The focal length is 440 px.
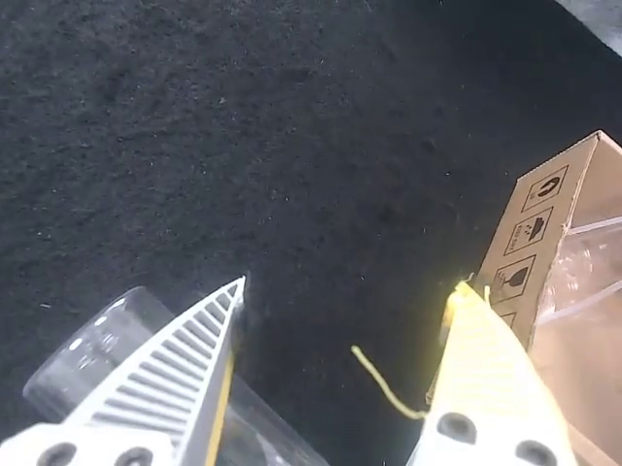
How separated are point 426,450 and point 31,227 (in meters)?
0.146

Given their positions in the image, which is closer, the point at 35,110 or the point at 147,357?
the point at 147,357

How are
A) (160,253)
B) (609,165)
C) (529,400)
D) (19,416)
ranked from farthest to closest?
(609,165), (160,253), (19,416), (529,400)

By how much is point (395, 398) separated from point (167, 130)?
145 millimetres

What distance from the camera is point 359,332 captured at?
18.3 centimetres

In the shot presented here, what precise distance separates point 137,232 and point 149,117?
0.172 feet

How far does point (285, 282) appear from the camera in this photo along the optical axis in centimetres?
18.0

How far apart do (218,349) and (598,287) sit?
0.775 ft

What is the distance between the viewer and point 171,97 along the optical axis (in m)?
0.195

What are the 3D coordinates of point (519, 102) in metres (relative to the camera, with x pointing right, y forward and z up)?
(0.140, 0.283, 0.079)

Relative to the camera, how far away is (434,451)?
0.071 meters

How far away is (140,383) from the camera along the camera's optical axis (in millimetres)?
91

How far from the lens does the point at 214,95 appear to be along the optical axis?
0.667 feet

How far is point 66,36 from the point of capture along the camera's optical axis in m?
0.189

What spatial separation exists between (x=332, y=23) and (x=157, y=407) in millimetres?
227

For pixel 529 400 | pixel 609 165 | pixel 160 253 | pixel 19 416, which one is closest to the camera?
pixel 529 400

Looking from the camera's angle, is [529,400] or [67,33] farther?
[67,33]

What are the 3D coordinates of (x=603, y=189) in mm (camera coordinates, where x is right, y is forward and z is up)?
(160, 234, 19)

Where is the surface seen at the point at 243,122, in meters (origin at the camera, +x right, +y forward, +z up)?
(-0.026, 0.203, 0.048)

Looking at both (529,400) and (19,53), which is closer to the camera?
(529,400)

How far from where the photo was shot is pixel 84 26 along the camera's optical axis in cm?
19.3

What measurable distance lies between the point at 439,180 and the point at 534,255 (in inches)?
2.49

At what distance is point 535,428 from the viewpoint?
0.075 meters
